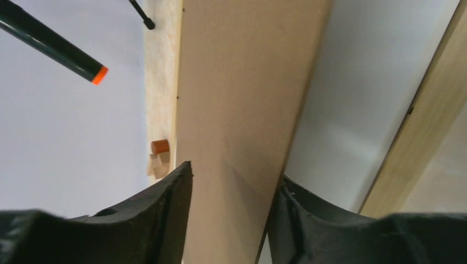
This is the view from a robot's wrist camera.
The side-to-side move that centers the gripper on the brown backing board located at column 440, row 100 is 113 millimetres right.
The range from the camera to the brown backing board located at column 440, row 100 is 124 millimetres.
